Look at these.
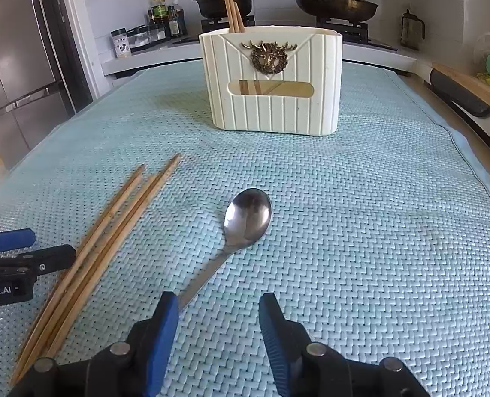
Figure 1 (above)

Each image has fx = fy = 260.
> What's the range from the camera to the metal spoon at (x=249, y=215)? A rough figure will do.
~182 millimeters
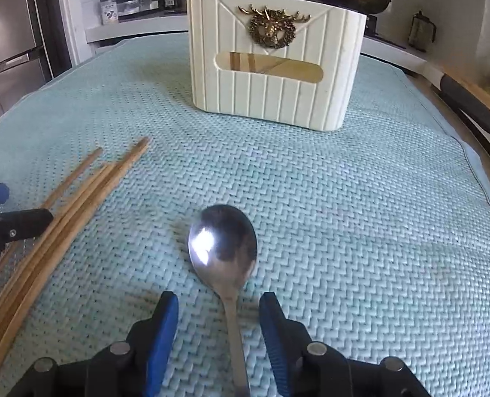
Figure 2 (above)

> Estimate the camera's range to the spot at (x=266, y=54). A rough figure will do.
~207 millimeters
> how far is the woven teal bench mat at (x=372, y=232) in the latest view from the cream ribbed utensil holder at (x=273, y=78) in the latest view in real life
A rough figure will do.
~155 millimeters
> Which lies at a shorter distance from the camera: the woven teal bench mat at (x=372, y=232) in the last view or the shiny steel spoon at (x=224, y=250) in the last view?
the shiny steel spoon
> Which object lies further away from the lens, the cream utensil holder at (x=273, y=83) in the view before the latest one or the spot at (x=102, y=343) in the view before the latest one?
the cream utensil holder at (x=273, y=83) in the view before the latest one
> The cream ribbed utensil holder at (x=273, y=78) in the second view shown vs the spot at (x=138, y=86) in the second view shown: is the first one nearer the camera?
yep
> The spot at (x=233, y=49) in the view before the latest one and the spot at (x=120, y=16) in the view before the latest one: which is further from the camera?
the spot at (x=120, y=16) in the view before the latest one
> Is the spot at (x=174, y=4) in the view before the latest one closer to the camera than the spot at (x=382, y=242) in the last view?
nope
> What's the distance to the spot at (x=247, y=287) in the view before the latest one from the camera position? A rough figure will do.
~161 millimeters
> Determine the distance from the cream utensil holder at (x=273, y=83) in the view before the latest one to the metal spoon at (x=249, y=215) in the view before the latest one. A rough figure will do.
~173 millimeters
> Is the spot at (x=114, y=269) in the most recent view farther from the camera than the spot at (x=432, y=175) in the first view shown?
nope
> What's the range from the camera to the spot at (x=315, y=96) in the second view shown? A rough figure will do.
~225 millimeters
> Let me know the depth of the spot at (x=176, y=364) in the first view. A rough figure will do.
~122 millimeters
